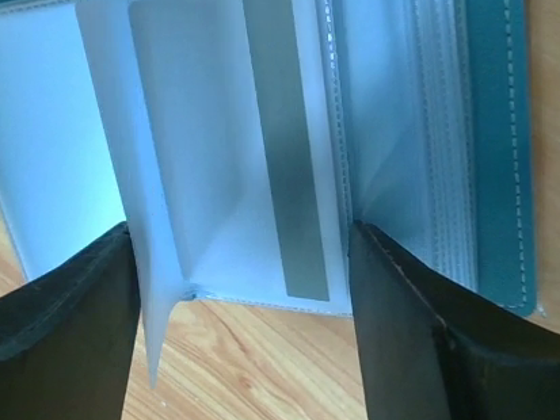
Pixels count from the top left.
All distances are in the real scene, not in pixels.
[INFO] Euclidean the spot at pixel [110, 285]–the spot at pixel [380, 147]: 7.2 cm
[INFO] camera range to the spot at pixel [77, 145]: 16.3 cm
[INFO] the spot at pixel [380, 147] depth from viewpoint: 14.3 cm
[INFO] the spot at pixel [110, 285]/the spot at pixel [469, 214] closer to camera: the spot at pixel [110, 285]
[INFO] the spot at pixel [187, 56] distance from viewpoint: 15.0 cm
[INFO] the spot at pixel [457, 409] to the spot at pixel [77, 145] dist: 12.7 cm
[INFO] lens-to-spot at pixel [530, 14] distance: 13.2 cm
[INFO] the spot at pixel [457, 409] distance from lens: 7.3 cm
